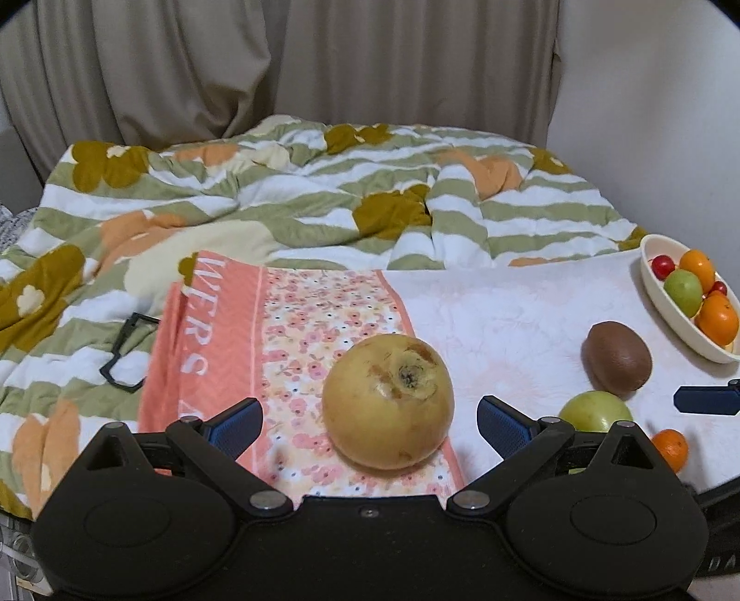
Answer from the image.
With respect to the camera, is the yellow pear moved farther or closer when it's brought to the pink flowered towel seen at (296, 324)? Farther.
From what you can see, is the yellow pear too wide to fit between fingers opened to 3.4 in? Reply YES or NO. NO.
